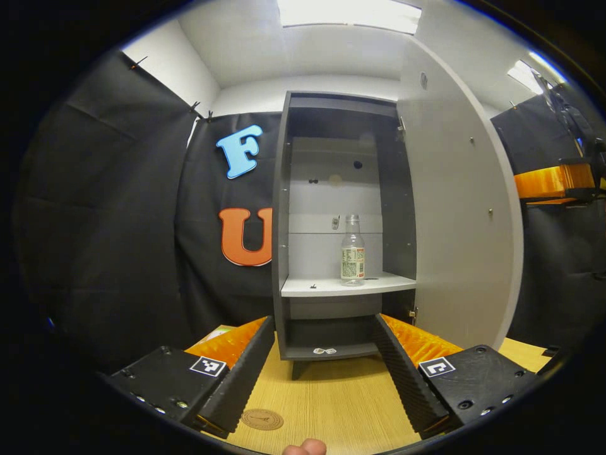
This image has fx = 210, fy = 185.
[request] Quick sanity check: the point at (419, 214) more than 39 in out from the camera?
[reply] Nope.
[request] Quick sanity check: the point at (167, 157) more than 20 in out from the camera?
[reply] Yep.
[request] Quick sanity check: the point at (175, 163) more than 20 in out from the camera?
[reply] Yep.
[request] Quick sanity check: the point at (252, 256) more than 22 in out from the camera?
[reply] Yep.
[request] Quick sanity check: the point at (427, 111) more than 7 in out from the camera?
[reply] Yep.
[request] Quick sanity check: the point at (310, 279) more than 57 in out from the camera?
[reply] Nope.
